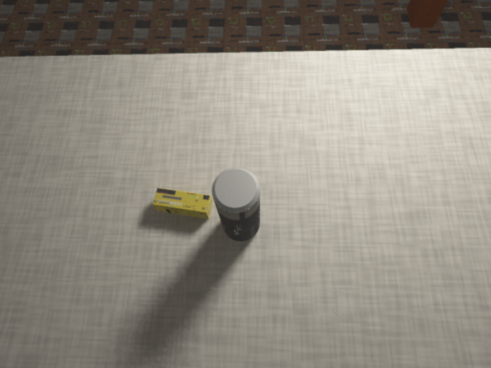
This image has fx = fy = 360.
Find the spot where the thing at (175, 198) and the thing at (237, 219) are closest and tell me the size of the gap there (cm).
2.0
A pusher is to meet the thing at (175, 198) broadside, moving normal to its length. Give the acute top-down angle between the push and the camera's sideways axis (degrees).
76
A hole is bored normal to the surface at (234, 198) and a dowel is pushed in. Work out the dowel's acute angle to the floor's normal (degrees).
0
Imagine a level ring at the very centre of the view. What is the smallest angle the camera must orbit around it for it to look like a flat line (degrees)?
67
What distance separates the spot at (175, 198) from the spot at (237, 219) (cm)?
13.3
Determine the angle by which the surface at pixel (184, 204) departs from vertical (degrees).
89
